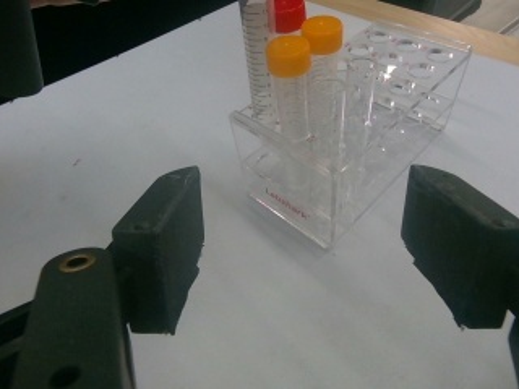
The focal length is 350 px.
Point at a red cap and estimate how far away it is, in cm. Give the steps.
Location: (287, 25)
Edge pixels: (274, 17), (305, 17)
Size in the image = 305 - 274 = 31 px
True size ≈ 1.6 cm
Distance = focal length * true size / size in the image = 350 * 1.6 / 31 = 18.1 cm
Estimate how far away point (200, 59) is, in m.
0.407
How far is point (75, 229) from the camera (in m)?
0.257
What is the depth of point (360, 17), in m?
0.479
